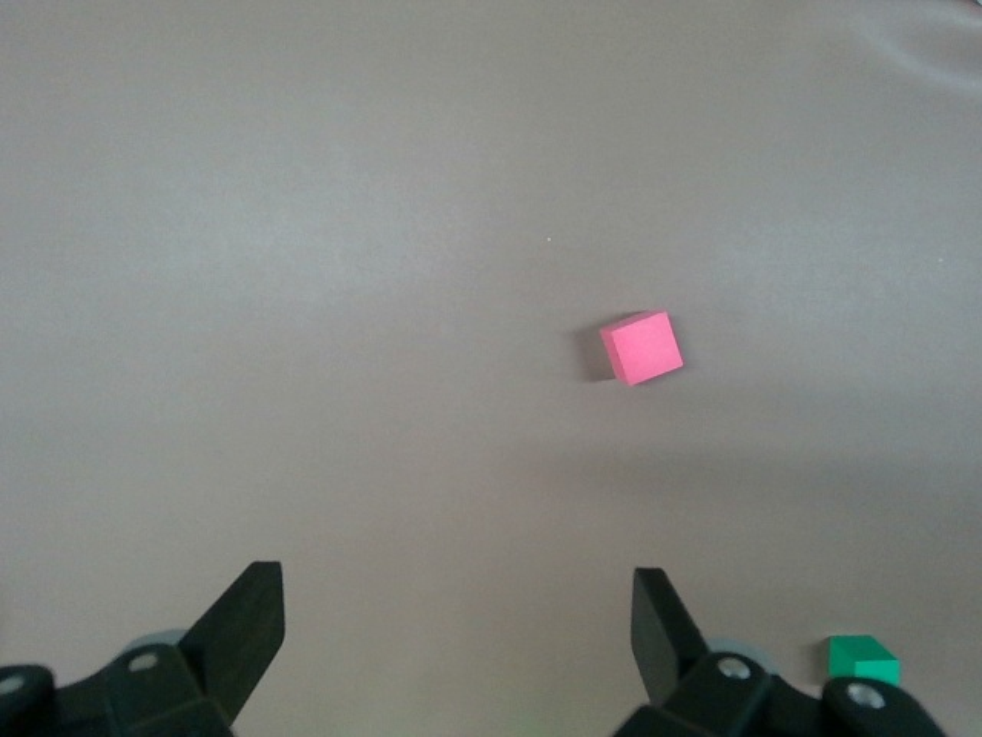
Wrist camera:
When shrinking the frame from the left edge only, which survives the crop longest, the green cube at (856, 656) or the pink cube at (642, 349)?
the green cube

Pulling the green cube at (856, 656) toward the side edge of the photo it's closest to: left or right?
right

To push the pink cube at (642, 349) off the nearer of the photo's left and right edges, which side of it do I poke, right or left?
left

